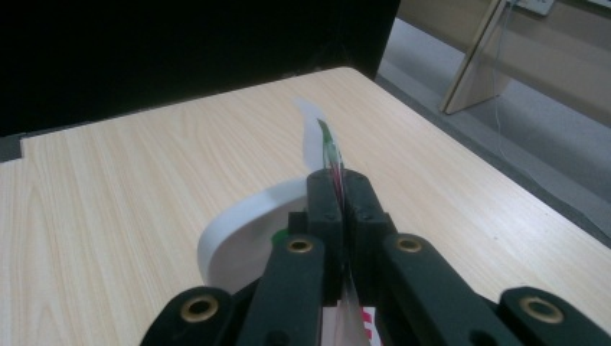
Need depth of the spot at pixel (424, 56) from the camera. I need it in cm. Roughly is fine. 227
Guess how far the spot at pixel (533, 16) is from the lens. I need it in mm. 1344
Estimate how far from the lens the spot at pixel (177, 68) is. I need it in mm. 826
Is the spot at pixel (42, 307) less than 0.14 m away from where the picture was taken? no
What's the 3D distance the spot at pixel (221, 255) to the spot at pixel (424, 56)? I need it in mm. 2488
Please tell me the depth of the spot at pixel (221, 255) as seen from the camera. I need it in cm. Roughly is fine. 13
